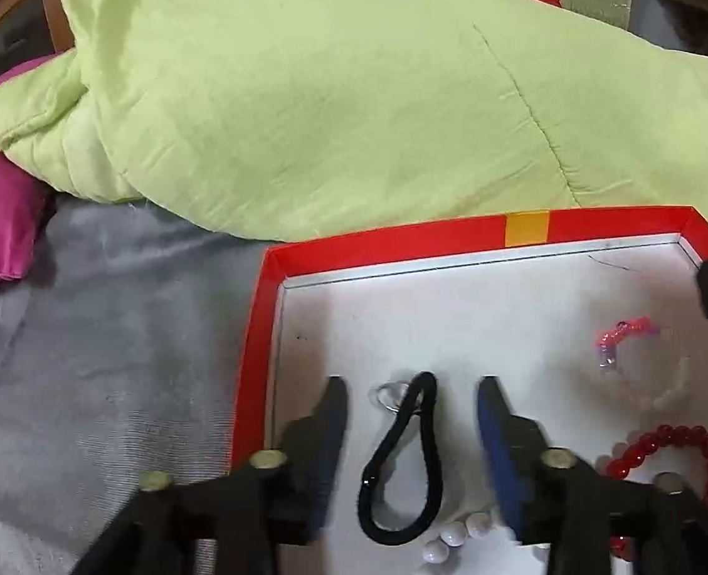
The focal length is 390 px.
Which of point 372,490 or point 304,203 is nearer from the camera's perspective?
point 372,490

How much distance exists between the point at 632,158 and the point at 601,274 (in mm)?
83

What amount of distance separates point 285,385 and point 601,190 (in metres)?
0.213

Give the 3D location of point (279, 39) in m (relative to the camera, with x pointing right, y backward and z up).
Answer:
(-0.045, -0.173, 0.132)

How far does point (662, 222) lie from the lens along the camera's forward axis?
0.178 meters

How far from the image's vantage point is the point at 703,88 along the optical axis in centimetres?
16.4

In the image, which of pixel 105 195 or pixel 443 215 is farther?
pixel 105 195

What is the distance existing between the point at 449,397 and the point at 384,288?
0.227ft

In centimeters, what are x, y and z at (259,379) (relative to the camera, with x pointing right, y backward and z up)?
(-4.2, -16.3, -4.0)

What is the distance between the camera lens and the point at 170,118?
183mm

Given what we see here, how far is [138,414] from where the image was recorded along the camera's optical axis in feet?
0.588

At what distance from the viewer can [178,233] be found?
0.904ft

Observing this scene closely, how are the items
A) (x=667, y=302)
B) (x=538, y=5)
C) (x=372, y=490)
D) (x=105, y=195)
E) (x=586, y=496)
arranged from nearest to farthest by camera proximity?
1. (x=586, y=496)
2. (x=372, y=490)
3. (x=667, y=302)
4. (x=538, y=5)
5. (x=105, y=195)

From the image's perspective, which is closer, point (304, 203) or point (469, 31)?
point (469, 31)

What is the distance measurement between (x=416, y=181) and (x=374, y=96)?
0.054m

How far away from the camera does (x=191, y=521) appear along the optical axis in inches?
2.71

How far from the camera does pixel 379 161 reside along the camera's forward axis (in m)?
0.206

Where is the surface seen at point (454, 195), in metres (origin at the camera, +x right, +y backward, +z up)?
(0.057, -0.212, 0.053)

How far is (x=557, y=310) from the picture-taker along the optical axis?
17.0 cm

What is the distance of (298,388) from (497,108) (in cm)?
17.8

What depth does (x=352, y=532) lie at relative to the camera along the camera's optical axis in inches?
4.92

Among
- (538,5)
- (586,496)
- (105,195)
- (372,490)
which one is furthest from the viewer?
(105,195)

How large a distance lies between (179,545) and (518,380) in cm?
14.3
